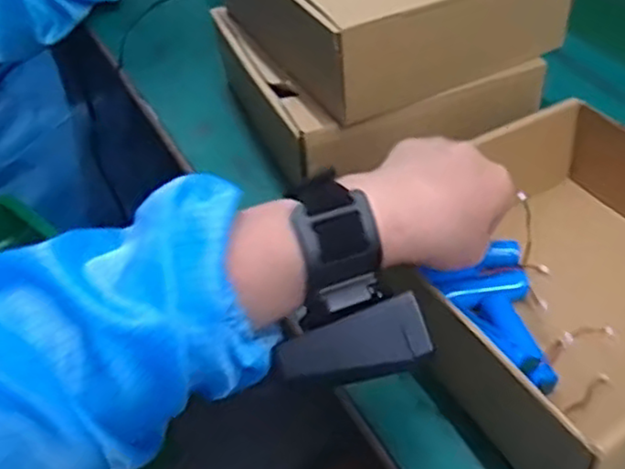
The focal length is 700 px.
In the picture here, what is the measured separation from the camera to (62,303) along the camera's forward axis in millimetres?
286

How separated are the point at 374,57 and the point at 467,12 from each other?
0.072 m

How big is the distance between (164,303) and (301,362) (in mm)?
77

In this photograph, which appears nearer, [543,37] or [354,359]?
[354,359]

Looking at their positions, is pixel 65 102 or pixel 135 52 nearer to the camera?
pixel 135 52

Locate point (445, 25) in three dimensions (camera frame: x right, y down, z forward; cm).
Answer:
(8.7, -13.6, 43.6)

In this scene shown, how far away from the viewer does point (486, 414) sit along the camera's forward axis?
0.369 meters

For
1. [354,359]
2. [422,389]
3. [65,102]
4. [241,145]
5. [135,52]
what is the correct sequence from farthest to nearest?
[65,102] → [135,52] → [241,145] → [422,389] → [354,359]

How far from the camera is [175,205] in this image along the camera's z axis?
0.301m

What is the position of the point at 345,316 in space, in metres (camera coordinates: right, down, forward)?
(0.017, 0.037, 0.324)

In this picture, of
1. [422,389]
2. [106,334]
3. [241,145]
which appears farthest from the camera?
[241,145]

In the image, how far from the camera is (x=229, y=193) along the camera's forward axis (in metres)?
0.317

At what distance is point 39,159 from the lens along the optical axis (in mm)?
943

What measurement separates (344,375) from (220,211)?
3.70 inches

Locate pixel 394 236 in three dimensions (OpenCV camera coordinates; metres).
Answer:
(0.039, 0.001, 0.325)

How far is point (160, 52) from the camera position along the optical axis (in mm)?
651

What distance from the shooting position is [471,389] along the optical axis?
376mm

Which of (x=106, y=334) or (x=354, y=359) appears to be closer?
(x=106, y=334)

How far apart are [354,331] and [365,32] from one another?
187mm

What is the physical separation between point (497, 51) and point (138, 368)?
0.318 metres

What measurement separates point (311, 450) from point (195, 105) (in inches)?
28.11

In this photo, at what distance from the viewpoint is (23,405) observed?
0.273 m

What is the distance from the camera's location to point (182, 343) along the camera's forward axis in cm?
28.4
